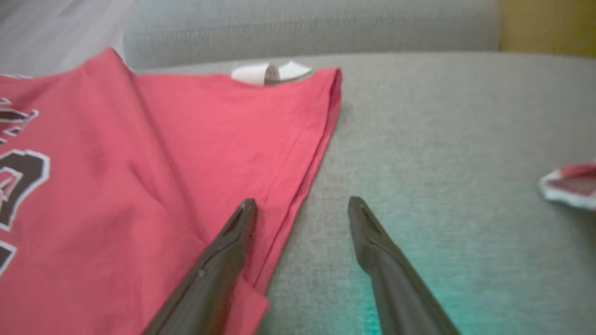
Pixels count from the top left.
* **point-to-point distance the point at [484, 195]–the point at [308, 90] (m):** 0.111
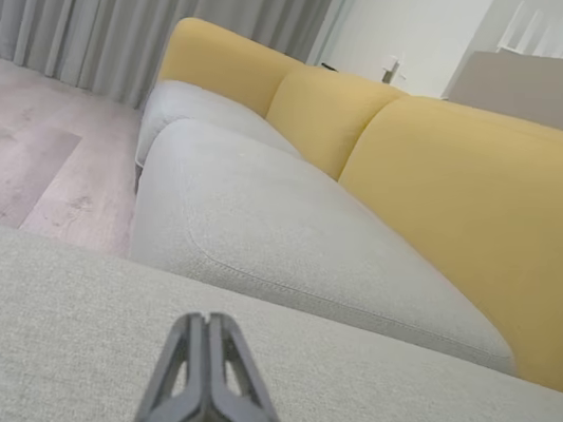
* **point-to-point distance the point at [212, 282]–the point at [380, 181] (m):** 0.970
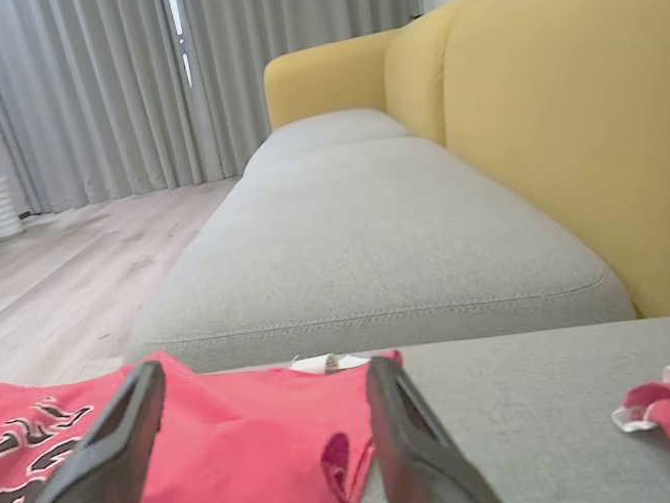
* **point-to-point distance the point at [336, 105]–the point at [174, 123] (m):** 1.402
